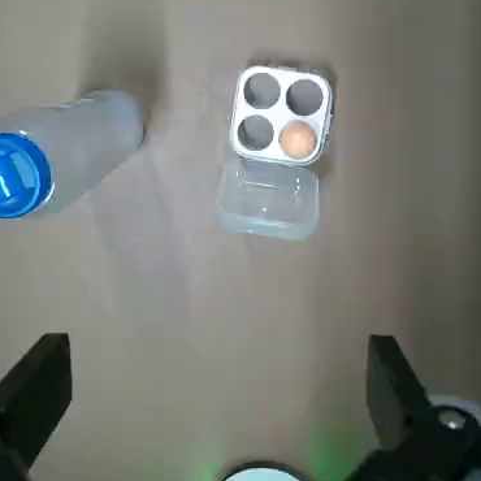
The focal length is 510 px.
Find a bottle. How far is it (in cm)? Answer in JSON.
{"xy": [40, 157], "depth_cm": 37.1}
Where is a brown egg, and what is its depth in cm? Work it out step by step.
Pixel: (297, 139)
Endpoints: (298, 121), (298, 159)
Apparent span = 159 − 121 = 38 px
Physical span ≈ 4.2 cm
Depth = focal length × physical span ÷ apparent span = 510 × 4.2 ÷ 38 = 56.4 cm
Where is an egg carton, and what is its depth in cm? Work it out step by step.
Pixel: (274, 96)
Endpoints: (232, 109), (329, 121)
Apparent span = √((329 − 232)² + (121 − 109)²) = 98 px
Physical span ≈ 10.8 cm
Depth = focal length × physical span ÷ apparent span = 510 × 10.8 ÷ 98 = 56.2 cm
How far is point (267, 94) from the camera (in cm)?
56.7
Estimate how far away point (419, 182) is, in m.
0.597
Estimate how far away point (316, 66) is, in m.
0.571
